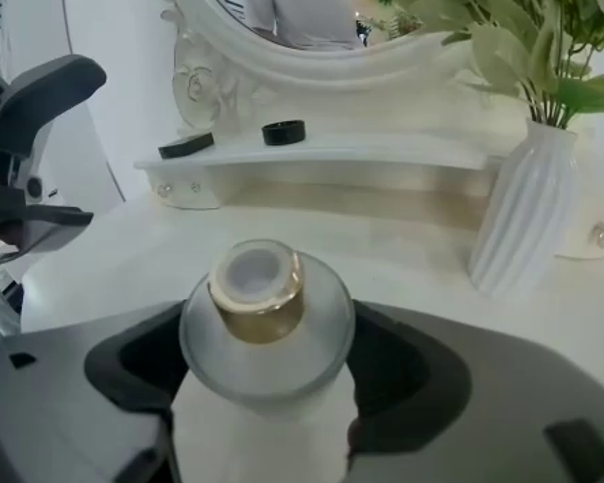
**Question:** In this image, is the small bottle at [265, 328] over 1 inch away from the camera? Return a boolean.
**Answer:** True

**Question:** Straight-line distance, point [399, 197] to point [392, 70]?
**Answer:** Around 6.5 inches

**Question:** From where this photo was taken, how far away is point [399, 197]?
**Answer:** Around 10.8 inches

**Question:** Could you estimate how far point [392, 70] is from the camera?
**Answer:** Around 7.3 inches

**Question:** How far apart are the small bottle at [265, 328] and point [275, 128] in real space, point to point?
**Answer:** Around 8.1 inches

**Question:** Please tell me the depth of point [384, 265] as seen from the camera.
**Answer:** Around 7.5 inches

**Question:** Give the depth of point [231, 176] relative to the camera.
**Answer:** Around 12.2 inches

